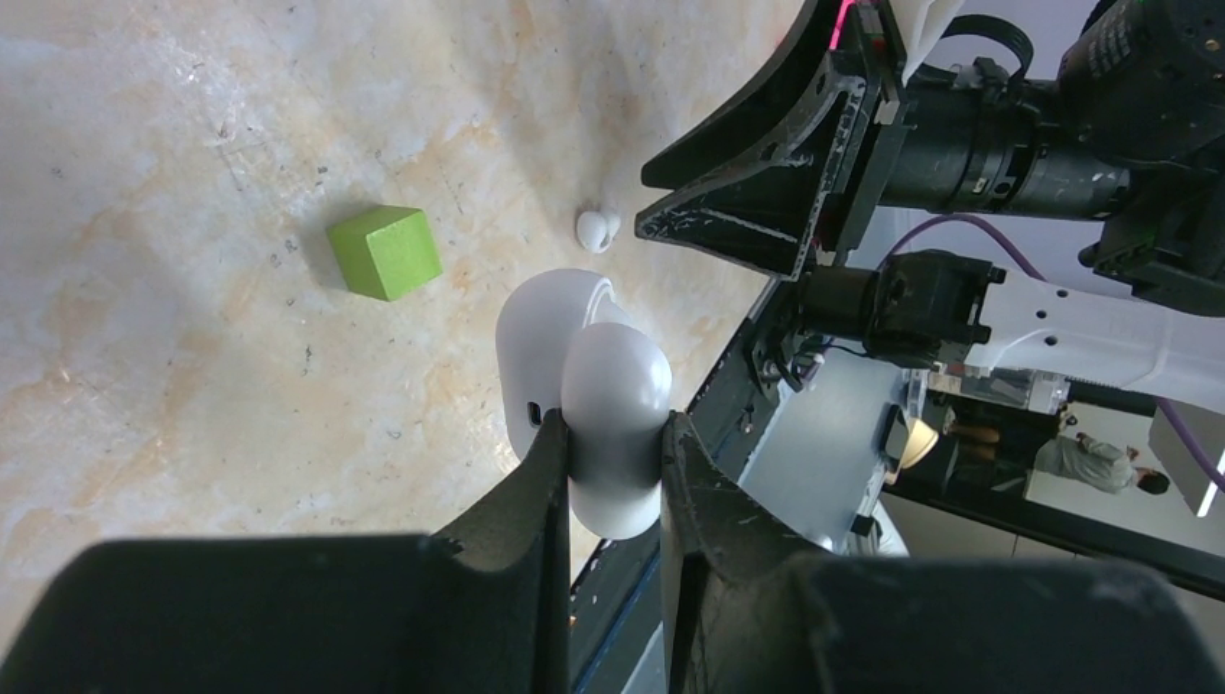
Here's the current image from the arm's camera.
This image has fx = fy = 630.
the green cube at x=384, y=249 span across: 0.034 m
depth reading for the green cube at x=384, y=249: 0.212 m
